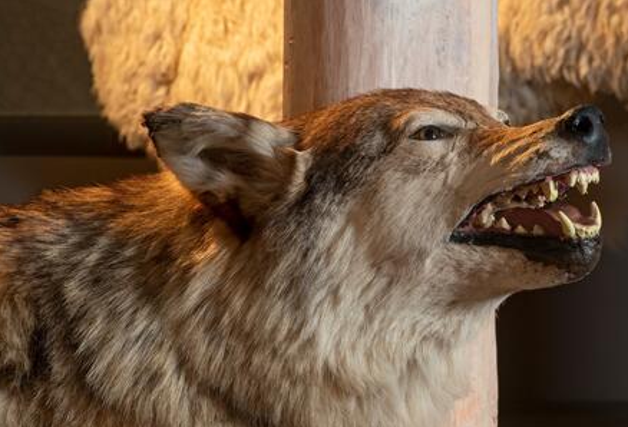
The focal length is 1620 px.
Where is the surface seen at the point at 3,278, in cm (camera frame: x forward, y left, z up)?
(273, 51, -11)

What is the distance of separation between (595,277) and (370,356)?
8.68 ft

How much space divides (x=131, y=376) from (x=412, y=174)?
56cm

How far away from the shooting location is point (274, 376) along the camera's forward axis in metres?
2.66

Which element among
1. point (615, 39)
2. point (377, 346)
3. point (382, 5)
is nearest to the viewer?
point (377, 346)

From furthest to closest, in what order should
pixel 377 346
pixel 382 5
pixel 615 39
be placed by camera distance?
pixel 615 39, pixel 382 5, pixel 377 346

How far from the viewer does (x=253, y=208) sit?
2.69 metres

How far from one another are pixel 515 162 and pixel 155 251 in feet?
2.09

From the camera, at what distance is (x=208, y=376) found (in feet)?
8.83

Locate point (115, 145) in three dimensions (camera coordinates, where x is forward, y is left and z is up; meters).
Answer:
(5.12, 0.62, 0.21)

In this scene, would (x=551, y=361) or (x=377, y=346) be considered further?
(x=551, y=361)

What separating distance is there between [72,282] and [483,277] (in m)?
0.69

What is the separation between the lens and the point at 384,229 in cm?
261

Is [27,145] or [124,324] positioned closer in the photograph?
[124,324]

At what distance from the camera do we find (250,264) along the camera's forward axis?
268 cm

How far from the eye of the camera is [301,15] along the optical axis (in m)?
3.36

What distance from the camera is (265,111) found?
457cm

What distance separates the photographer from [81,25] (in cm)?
510

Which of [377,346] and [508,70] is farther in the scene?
[508,70]

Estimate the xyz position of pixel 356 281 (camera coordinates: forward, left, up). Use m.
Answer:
(2.62, -0.07, -0.11)

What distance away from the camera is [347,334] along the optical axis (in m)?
2.64

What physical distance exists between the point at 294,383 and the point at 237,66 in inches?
83.9

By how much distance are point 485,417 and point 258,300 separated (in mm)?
971
